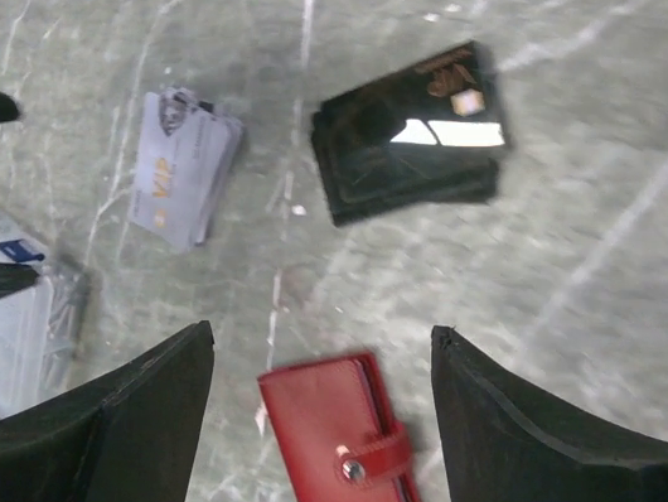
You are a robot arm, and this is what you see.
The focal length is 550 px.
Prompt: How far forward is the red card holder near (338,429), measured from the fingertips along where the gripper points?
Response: 4.6 cm.

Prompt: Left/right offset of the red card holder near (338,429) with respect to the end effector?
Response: Right: 0.5 cm.

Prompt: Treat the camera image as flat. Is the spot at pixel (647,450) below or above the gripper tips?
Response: Below.

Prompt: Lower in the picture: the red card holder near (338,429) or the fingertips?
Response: The red card holder near (338,429).

